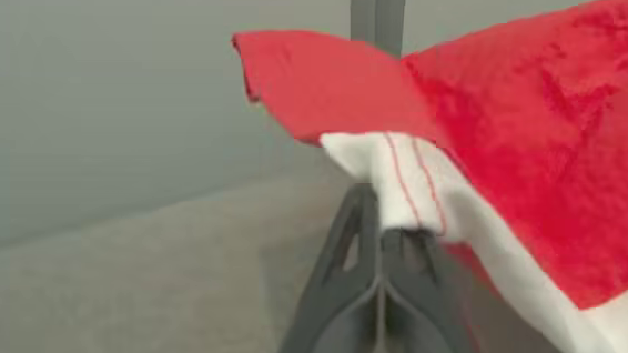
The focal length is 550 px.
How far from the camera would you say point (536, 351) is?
10.26 inches

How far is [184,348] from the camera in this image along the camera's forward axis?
0.283 meters

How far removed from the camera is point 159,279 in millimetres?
327

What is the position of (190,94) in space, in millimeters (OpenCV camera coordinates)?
(-120, -80, 541)

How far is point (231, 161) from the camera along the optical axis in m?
0.601

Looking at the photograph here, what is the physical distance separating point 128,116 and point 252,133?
0.124 metres

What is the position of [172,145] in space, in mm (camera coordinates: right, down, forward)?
(-143, -31, 568)

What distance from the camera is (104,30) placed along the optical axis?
19.00 inches

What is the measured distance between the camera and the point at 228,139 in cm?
58.4

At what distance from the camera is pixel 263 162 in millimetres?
614

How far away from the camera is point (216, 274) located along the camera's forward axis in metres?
0.327

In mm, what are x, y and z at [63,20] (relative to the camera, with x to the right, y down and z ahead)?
(-208, -130, 469)

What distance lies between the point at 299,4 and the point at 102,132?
22.4 cm

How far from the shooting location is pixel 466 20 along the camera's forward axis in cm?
59.7
